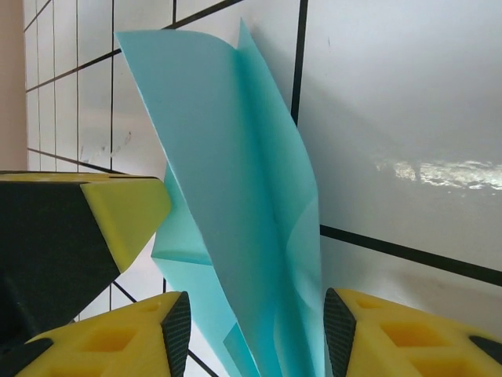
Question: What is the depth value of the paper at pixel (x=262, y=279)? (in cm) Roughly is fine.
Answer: 12

